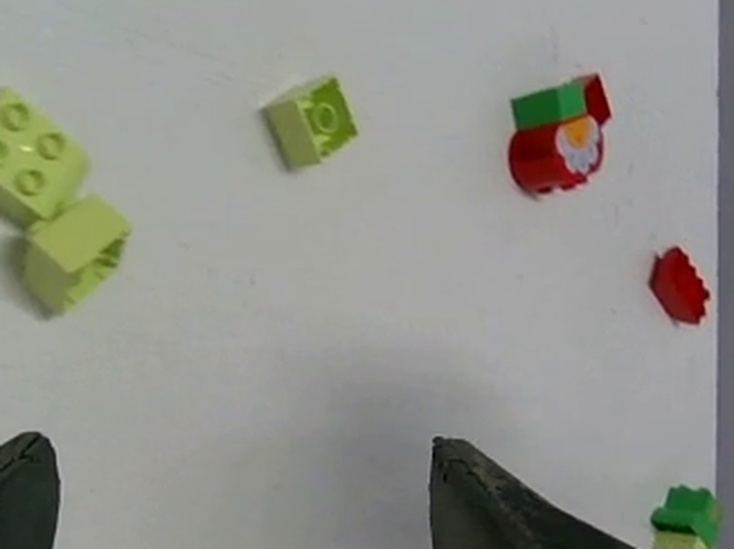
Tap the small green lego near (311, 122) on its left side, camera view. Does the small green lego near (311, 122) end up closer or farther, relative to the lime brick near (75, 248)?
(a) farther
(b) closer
(a)
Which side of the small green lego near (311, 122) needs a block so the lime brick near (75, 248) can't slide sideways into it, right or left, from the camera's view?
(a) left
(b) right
(a)
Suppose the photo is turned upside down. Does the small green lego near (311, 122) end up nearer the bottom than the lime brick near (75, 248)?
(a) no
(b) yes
(b)
